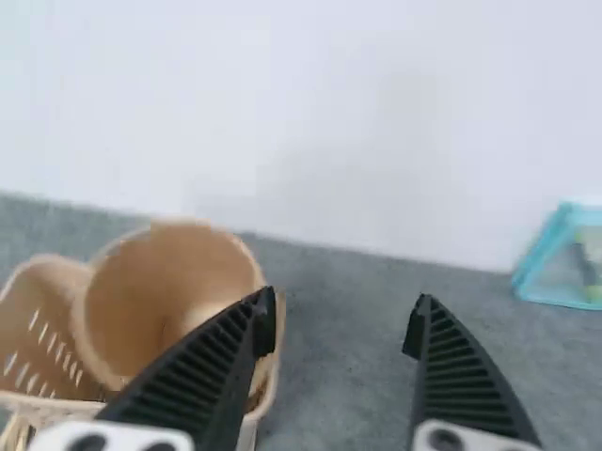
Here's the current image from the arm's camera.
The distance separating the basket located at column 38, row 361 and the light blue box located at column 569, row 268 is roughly 19.0 in.
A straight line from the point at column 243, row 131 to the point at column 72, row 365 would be 9.2 in long.
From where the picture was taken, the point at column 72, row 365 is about 11.3 in away.
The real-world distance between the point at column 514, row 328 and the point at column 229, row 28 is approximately 15.3 in.
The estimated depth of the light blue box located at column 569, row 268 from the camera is 17.8 in.
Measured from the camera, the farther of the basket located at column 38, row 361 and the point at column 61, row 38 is the point at column 61, row 38.
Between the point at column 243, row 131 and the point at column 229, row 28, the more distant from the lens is the point at column 243, row 131.
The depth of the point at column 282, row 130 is 15.3 in.
